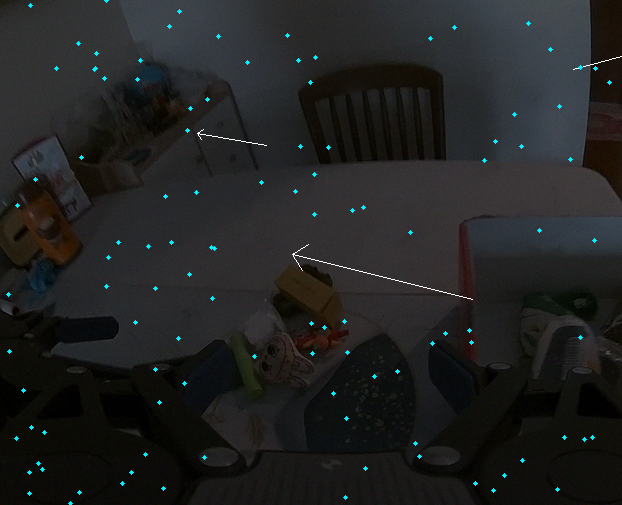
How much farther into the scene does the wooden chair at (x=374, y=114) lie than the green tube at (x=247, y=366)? 75.7 centimetres more distance.
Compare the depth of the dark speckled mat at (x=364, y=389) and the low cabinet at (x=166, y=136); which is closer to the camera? Should be the dark speckled mat.
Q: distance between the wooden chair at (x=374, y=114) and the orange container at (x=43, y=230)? About 96.0 centimetres.
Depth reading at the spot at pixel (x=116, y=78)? Its depth is about 108.0 centimetres.
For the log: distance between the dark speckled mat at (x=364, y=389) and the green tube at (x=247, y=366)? I get 11.6 centimetres.
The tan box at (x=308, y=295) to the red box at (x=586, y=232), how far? Straight line: 27.6 centimetres.
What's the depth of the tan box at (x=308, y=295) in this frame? I'd say 37.9 centimetres.
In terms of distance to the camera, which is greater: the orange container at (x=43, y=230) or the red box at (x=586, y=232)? The orange container is the farther one.
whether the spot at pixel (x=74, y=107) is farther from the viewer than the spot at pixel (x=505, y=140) No.
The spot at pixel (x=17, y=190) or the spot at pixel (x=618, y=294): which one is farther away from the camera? The spot at pixel (x=17, y=190), I'd say.
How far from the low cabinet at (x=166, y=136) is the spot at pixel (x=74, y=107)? They're about 31.1 centimetres apart.
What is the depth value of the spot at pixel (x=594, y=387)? It's roughly 6.8 centimetres from the lens.
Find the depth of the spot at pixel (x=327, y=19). 99.8 centimetres.
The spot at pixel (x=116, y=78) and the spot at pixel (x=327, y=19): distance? roughly 72.9 centimetres
